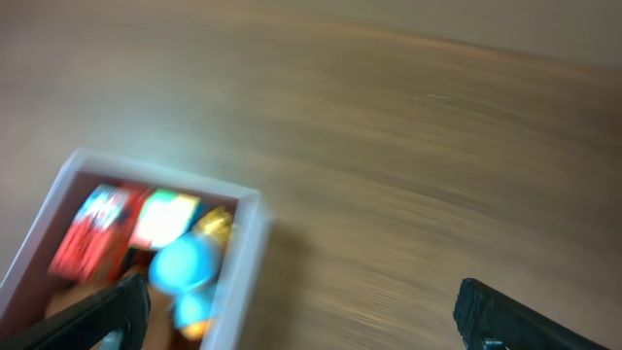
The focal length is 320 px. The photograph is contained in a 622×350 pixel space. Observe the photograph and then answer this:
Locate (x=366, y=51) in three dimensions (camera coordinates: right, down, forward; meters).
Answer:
(0.084, -0.177, 0.452)

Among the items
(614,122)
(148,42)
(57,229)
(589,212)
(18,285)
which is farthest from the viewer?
(148,42)

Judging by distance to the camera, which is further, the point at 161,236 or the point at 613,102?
the point at 613,102

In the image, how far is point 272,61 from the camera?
1.500 ft

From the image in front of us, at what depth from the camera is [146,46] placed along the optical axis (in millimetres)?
488

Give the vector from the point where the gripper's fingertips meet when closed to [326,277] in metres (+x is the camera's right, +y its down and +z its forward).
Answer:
(0.020, 0.077, 0.246)

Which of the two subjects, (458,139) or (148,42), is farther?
(148,42)

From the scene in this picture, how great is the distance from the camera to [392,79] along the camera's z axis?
16.97 inches

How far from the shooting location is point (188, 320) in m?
0.30

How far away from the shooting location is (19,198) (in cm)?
40.2

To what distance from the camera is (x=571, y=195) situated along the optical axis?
35.4 centimetres

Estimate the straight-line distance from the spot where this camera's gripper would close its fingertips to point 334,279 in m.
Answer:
0.26

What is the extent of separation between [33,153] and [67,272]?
230mm

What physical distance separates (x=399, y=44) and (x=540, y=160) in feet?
0.78

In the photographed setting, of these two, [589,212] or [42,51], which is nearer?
[589,212]

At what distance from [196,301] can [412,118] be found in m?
0.33

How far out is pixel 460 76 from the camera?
425mm

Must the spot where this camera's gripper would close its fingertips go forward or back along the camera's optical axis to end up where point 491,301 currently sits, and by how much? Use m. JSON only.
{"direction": "back", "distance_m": 0.017}

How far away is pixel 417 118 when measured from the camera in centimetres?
40.5

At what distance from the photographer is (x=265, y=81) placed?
17.53 inches

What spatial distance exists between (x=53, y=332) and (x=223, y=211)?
0.879 ft

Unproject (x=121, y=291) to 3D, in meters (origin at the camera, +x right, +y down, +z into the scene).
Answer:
(-0.048, 0.030, 0.080)

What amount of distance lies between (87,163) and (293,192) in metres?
0.22

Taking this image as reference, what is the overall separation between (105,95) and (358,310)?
45.1 cm

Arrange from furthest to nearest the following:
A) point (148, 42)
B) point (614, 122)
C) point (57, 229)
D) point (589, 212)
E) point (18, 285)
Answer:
point (148, 42), point (614, 122), point (589, 212), point (57, 229), point (18, 285)

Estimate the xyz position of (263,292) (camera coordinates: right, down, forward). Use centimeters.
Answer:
(-4.8, 12.8, 34.0)

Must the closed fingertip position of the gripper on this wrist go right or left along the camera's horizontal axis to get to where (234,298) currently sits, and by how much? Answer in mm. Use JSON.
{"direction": "left", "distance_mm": 69}
